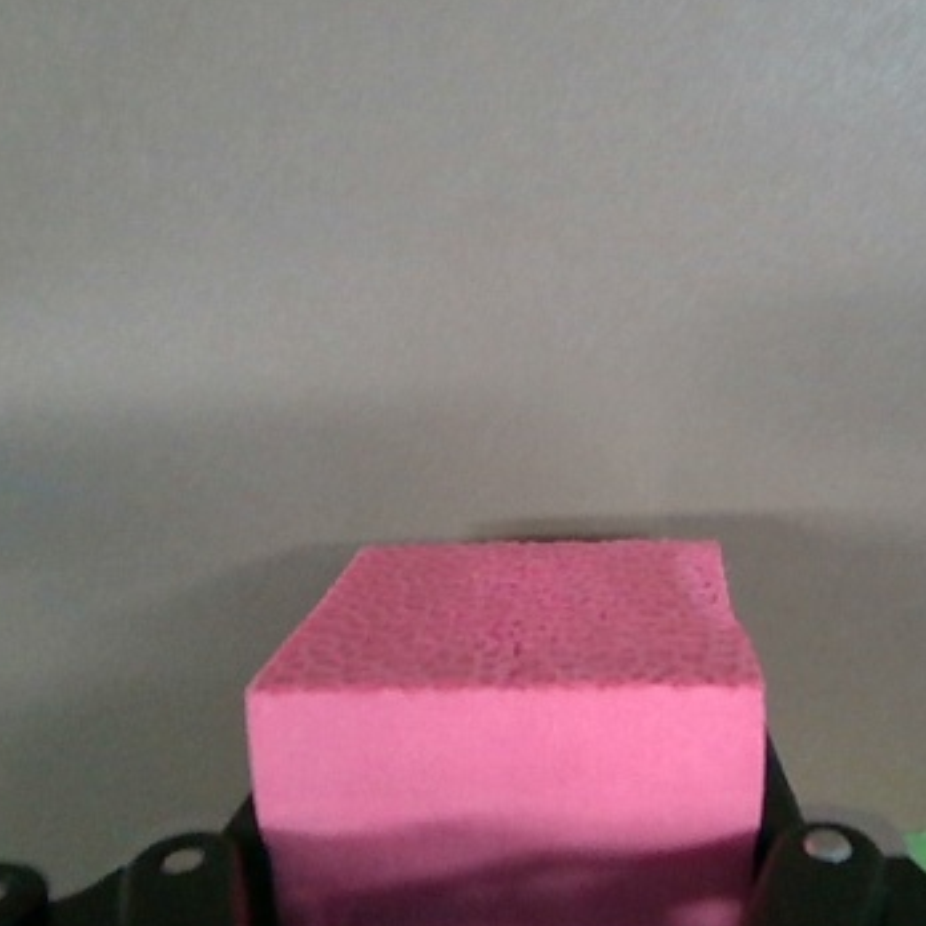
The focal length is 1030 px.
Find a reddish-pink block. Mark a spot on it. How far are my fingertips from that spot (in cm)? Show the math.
Where the fingertips would meet: pixel (534, 744), depth ~ 16.4 cm
Reddish-pink block: pixel (509, 735), depth ~ 11.3 cm
Forward = object depth - fingertip depth = 11.3 - 16.4 = -5.1 cm
Right of the fingertips ~ 0.1 cm
Down from the fingertips ~ -2.0 cm
Straight-line distance = sqrt(forward**2 + right**2 + down**2) = sqrt((-5.1)**2 + 0.1**2 + (-2.0)**2) = 5.5 cm
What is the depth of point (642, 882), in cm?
11.5
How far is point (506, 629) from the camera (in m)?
0.133
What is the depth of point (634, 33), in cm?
19.2
